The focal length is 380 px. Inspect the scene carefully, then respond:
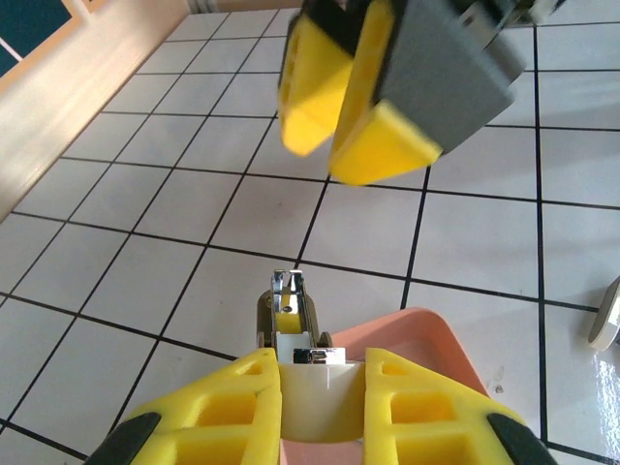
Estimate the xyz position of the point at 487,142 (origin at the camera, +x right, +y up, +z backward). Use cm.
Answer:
(18.6, 9.5, -39.4)

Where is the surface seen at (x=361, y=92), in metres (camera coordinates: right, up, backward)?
(0.019, 0.050, -0.135)

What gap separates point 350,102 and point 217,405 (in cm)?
11.2

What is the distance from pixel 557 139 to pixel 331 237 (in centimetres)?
24.6

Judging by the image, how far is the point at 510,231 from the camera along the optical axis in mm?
330

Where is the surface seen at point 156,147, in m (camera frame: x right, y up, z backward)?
(-0.201, 0.115, -0.505)

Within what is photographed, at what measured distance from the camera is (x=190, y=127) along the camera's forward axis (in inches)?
20.33

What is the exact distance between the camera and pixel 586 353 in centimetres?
26.3

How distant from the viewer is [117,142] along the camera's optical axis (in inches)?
20.88

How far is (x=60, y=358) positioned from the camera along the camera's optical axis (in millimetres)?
346

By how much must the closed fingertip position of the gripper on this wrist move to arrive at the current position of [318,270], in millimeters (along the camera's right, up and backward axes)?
(8, 2, -252)

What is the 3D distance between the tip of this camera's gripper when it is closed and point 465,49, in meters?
0.111

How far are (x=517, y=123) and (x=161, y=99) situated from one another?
1.590ft

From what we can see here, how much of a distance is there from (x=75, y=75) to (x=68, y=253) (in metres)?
0.292

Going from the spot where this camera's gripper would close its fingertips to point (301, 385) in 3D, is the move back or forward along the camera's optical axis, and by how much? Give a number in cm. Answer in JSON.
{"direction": "back", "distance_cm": 1.9}

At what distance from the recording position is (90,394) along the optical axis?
32.0 centimetres

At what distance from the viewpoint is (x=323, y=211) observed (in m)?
0.385

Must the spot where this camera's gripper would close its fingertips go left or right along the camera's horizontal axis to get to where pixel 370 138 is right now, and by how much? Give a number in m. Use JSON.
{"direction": "right", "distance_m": 0.021}

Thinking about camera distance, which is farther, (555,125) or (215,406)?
(555,125)

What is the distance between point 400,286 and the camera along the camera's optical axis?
321mm

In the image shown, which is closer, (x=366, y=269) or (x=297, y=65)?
(x=297, y=65)

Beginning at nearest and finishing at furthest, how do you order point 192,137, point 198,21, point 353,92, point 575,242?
point 353,92, point 575,242, point 192,137, point 198,21

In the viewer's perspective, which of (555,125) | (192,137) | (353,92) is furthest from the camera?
(192,137)

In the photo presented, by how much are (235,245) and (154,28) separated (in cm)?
52.1

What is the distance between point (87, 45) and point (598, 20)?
0.695 metres

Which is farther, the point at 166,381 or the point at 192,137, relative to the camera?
the point at 192,137

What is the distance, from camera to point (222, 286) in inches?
14.08
